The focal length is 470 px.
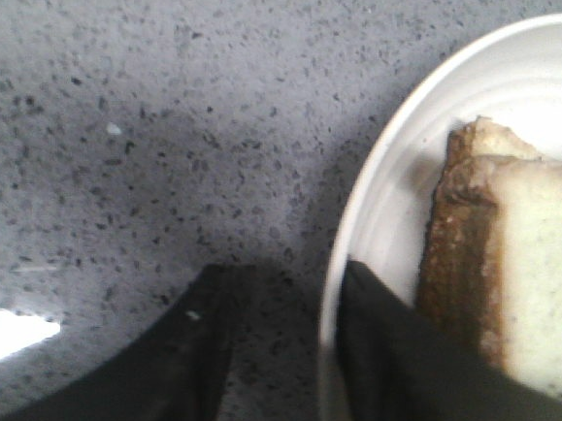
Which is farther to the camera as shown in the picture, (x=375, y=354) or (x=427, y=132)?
(x=427, y=132)

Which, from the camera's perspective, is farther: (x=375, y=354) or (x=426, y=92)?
(x=426, y=92)

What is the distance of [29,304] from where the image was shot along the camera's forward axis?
11.2 cm

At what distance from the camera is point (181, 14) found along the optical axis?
0.130 metres

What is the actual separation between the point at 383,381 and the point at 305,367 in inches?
2.17

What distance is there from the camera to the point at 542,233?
0.105 meters

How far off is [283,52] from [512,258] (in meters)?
0.083

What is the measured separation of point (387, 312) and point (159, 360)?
41 mm

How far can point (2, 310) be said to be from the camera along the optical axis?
11.0 centimetres

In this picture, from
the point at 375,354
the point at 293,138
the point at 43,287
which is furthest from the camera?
the point at 293,138

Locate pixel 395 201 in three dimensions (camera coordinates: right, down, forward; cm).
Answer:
(3.4, -0.3, 13.9)

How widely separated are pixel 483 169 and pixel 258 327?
6.9 cm

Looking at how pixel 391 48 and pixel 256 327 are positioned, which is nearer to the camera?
pixel 256 327

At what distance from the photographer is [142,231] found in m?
0.121

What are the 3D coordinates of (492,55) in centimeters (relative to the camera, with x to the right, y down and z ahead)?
(6.0, -4.4, 13.5)

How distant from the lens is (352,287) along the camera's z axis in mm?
103

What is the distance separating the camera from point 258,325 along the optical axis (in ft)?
0.423

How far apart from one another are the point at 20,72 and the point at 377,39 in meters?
0.102

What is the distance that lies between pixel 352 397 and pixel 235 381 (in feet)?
0.130

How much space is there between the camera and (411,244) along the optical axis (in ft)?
0.469

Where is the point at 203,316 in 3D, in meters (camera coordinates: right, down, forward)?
(-0.015, 0.020, 0.092)

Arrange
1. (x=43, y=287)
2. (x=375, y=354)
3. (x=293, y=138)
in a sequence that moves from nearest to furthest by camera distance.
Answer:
(x=375, y=354), (x=43, y=287), (x=293, y=138)

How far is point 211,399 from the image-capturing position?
0.093 meters
